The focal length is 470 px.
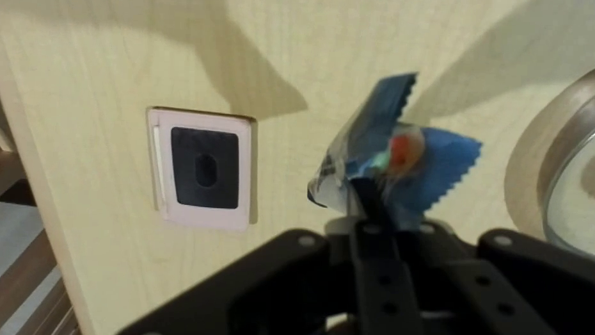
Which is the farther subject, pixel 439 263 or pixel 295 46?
pixel 295 46

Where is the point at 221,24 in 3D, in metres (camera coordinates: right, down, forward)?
(-0.050, -0.093, 0.304)

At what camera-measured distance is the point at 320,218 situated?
0.40m

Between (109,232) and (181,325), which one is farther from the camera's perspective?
(109,232)

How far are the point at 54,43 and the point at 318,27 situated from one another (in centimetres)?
18.5

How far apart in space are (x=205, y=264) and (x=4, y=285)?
1.310ft

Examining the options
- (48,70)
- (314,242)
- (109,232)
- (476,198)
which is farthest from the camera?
(109,232)

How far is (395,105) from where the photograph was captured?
13.8 centimetres

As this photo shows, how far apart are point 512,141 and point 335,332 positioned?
0.29 meters

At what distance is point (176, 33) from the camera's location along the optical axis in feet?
1.02

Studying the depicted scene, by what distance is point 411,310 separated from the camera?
0.09 metres

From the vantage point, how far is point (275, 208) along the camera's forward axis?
1.319ft

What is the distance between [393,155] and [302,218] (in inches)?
10.65

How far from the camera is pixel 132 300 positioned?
0.51m

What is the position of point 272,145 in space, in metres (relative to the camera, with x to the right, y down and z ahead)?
(-0.020, -0.017, 0.360)

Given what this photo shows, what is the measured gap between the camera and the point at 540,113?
31.9 centimetres

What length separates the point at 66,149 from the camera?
0.38 m

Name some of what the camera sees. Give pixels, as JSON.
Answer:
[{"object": "crinkled blue-and-clear plastic wrapper", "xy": [441, 166]}]
